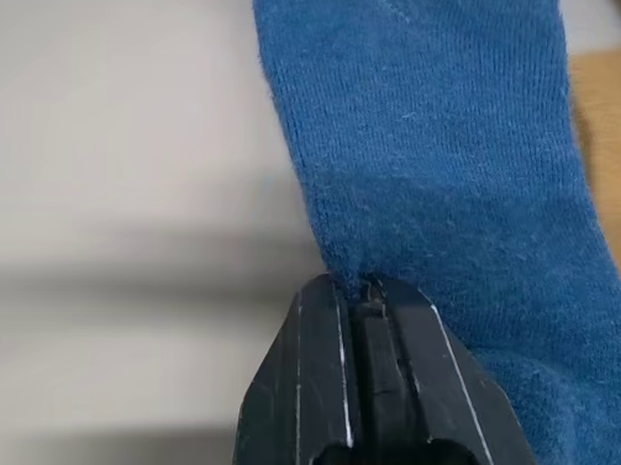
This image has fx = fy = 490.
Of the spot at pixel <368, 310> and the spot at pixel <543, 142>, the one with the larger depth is the spot at pixel <543, 142>.
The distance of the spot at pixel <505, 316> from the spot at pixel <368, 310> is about 3.9 centimetres.
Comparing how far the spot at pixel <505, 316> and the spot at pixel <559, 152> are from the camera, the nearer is the spot at pixel <505, 316>.
